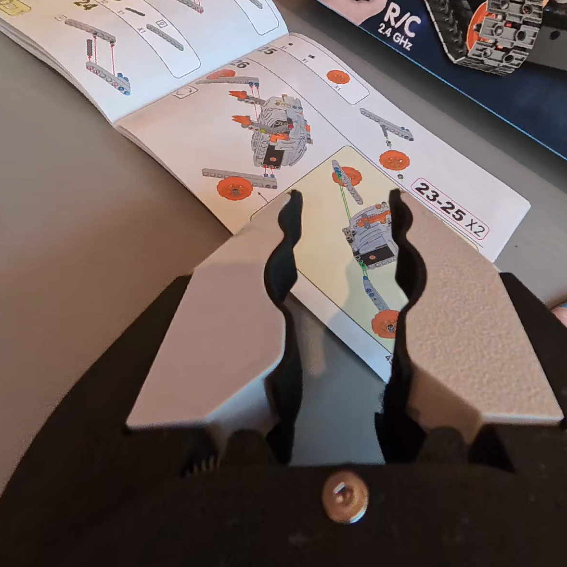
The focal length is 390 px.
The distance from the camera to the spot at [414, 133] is 8.0 in.
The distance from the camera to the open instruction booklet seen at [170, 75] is 8.1 in.
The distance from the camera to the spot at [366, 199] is 7.4 in.
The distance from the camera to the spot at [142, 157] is 7.8 in.
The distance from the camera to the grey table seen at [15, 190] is 7.4 in.
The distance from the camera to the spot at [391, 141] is 7.9 in.
